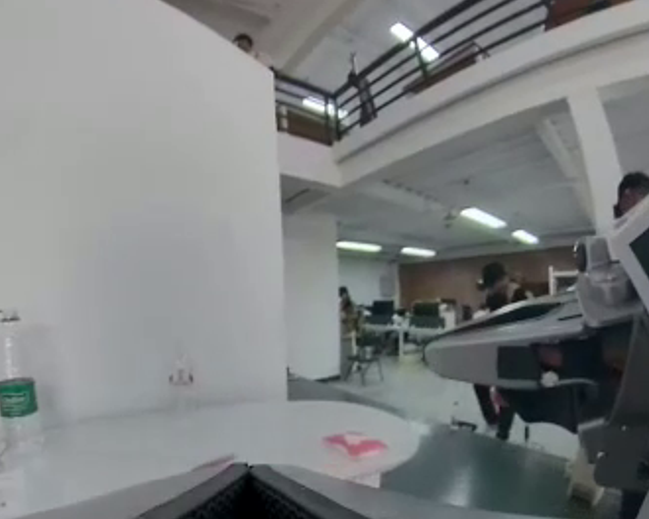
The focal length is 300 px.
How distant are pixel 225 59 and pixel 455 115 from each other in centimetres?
204.8

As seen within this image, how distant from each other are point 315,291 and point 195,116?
3.729 m

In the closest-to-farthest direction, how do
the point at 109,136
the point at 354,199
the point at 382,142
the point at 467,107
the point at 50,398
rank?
the point at 50,398
the point at 109,136
the point at 467,107
the point at 382,142
the point at 354,199

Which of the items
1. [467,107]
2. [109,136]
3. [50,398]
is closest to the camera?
[50,398]

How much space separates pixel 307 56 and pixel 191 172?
14.232ft

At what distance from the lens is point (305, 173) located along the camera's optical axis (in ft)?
10.778

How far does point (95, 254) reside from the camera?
25.66 inches

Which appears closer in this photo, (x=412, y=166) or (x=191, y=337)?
(x=191, y=337)

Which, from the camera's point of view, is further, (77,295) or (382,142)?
(382,142)

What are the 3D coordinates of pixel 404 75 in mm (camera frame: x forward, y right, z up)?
(3088, 896, 1925)

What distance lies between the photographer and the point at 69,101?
2.133 feet

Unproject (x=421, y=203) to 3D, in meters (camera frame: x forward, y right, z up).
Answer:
(4.530, 1.422, 0.828)

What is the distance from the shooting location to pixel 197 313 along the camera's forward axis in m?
0.818

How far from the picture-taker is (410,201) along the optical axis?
433.6 cm

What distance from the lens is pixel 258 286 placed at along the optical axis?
3.198ft

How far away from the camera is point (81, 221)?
0.640m

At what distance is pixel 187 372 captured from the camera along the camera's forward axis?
65.4cm

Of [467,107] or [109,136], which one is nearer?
[109,136]

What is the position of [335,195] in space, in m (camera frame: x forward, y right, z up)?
(3.938, 0.148, 0.816)

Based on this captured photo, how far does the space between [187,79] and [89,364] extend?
0.983m

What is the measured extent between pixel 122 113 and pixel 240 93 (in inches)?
17.54

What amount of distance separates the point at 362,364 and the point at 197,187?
4.535 meters

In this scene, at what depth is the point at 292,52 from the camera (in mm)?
4091
